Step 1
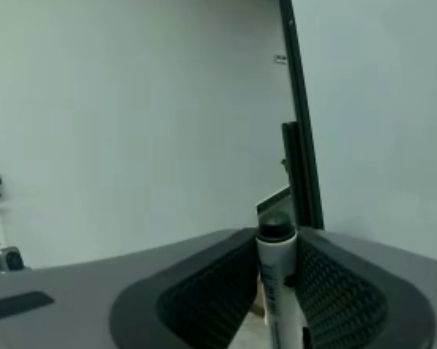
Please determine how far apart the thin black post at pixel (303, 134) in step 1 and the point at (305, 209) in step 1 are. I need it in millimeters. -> 88
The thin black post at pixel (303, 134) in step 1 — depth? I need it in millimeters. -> 243
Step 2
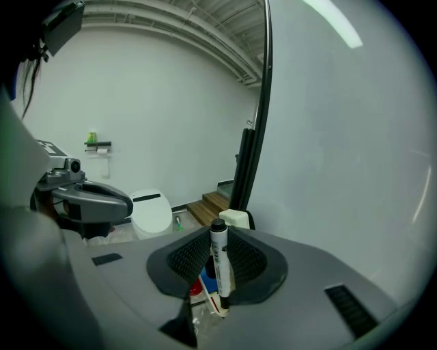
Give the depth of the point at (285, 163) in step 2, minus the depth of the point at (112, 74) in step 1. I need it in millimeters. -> -1185
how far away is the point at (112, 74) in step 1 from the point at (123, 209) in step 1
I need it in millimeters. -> 764
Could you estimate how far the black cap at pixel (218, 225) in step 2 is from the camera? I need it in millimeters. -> 97
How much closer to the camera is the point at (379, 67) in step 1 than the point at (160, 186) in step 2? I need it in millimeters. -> 1149
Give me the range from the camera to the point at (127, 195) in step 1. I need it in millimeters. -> 1417
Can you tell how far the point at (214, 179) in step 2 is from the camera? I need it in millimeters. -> 1944
